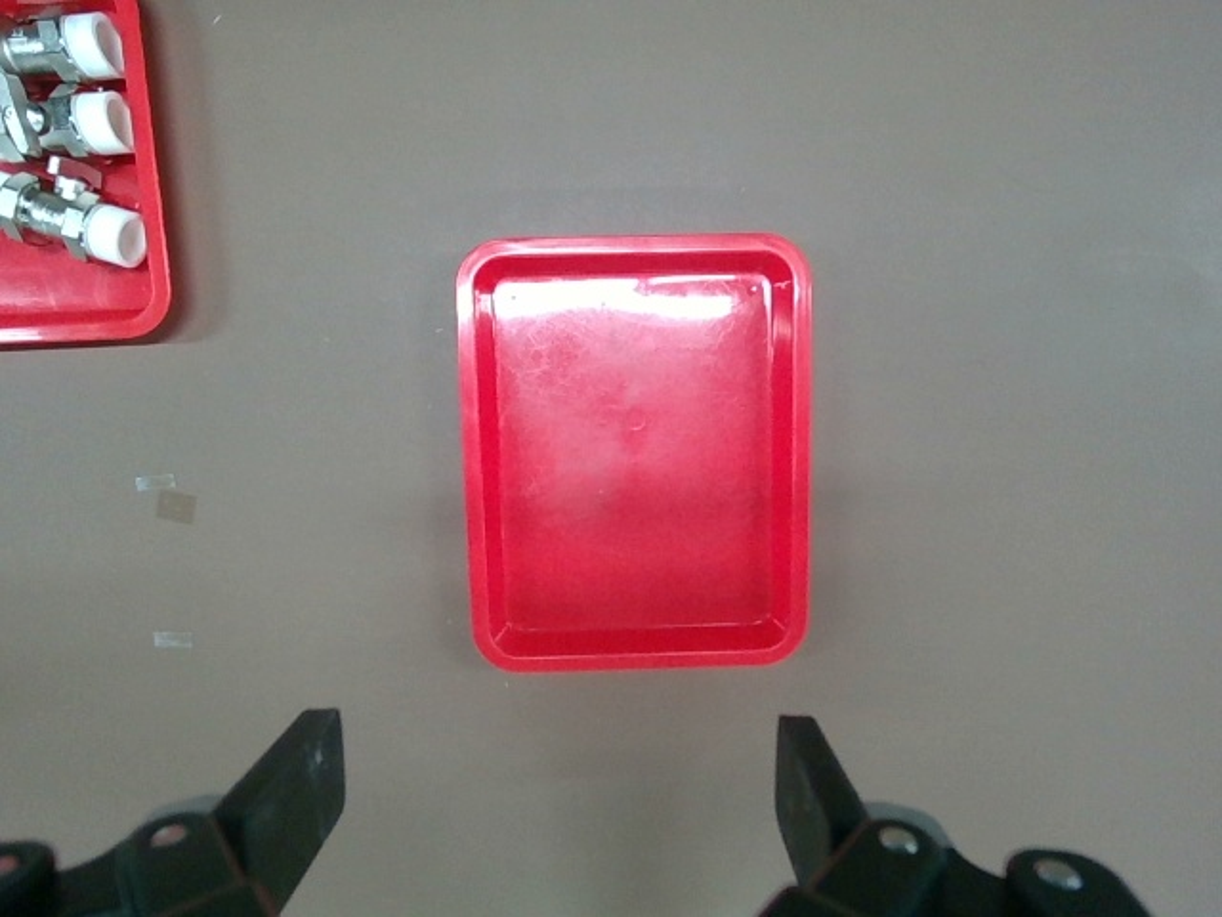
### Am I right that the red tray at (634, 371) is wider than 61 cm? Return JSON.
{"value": false}

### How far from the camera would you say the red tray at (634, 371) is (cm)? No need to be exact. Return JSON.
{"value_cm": 58}

